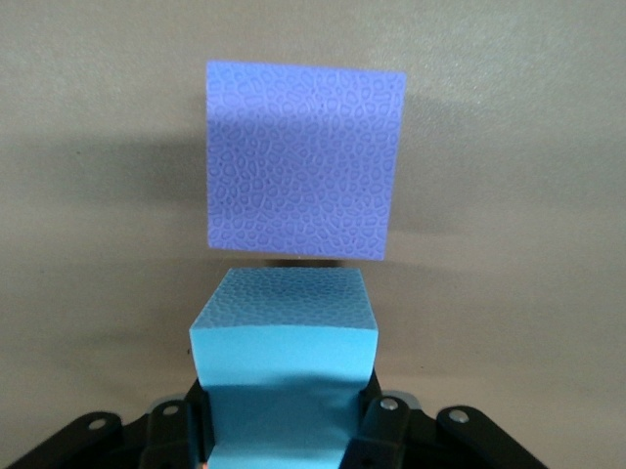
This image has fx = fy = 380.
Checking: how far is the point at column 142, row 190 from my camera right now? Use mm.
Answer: That's 182 millimeters.
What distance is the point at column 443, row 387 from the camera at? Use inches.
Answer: Estimated at 8.2 inches.
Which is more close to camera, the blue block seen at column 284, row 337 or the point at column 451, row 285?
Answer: Closer: the blue block seen at column 284, row 337
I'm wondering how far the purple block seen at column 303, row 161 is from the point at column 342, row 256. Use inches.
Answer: 1.3 inches
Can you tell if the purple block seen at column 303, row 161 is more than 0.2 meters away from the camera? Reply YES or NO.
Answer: NO
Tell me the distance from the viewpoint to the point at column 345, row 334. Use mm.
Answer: Maybe 118 millimeters.
